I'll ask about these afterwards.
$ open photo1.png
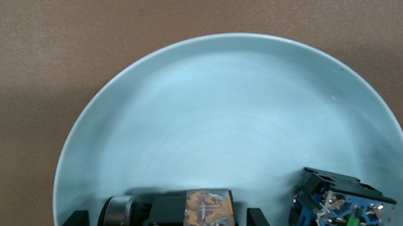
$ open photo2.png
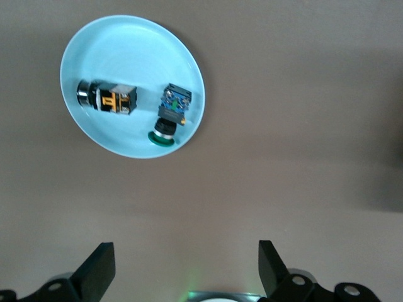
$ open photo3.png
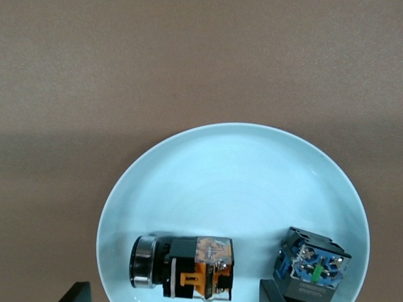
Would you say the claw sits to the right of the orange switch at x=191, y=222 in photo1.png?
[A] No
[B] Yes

A

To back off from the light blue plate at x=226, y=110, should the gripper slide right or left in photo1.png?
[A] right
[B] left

B

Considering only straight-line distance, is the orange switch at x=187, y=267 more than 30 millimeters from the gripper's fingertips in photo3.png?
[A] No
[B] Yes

A

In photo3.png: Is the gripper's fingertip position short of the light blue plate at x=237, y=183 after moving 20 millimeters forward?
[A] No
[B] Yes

B

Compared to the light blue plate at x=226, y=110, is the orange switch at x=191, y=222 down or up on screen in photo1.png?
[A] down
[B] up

A

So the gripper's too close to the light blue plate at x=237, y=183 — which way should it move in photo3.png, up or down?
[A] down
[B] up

A

